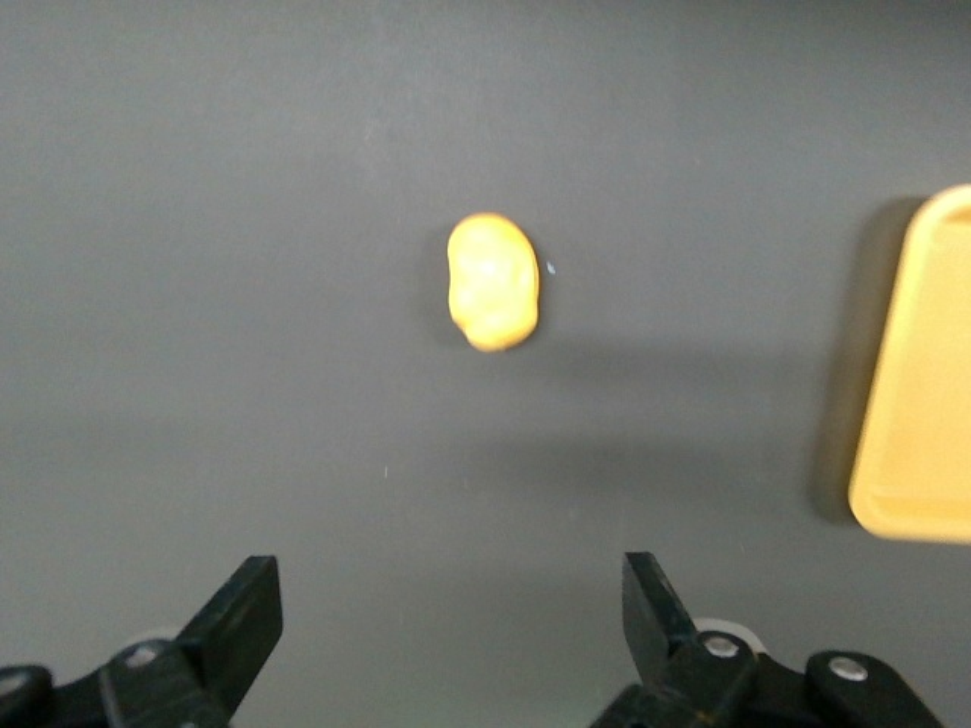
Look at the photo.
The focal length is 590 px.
> Could you estimate how far the potato is from the camera?
I'd say 0.397 m.
> check: width of the potato < 0.035 m? Yes or no?
No
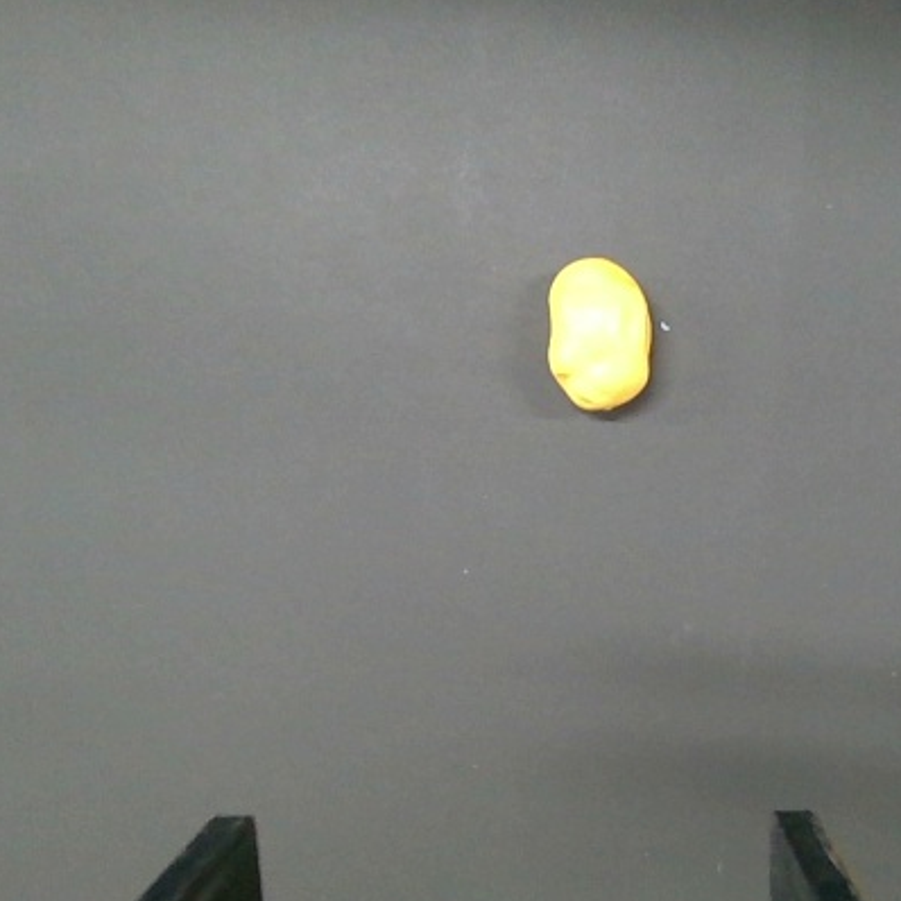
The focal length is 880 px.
> Could you estimate how far the potato is from the camera?
I'd say 0.535 m.
